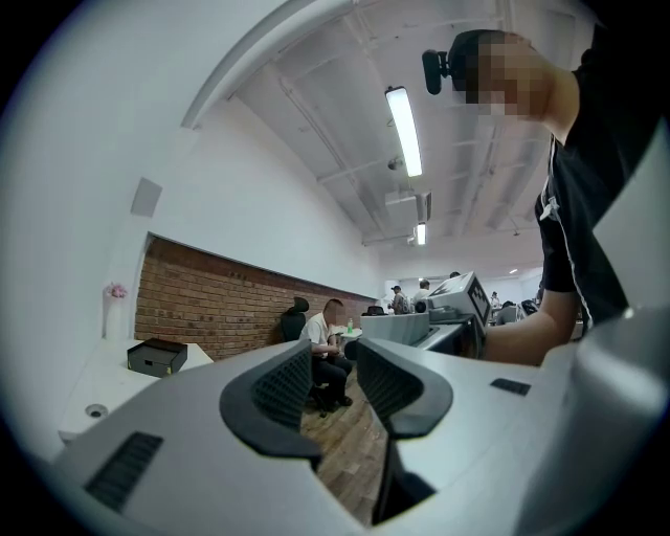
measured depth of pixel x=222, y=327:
1.10 meters.
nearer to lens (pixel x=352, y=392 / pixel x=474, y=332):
Pixel x=474, y=332.
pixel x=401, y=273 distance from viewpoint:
4.66 meters.
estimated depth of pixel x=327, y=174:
2.24 meters.
